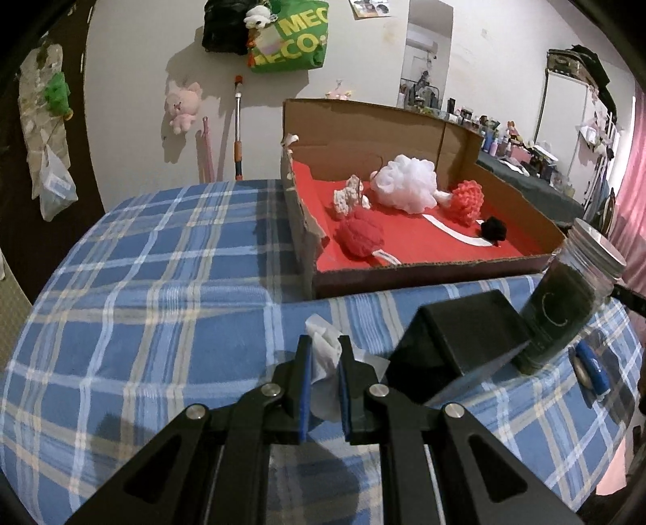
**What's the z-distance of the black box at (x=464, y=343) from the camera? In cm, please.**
Depth: 9.7 cm.

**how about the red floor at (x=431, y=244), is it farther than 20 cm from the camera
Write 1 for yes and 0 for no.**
1

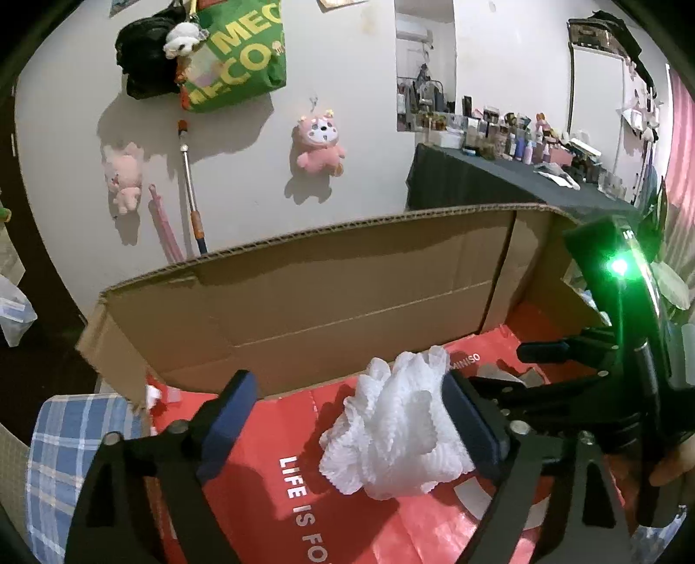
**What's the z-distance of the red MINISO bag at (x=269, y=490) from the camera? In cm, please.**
Depth: 14.8 cm.

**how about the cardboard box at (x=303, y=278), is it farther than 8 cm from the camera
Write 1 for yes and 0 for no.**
1

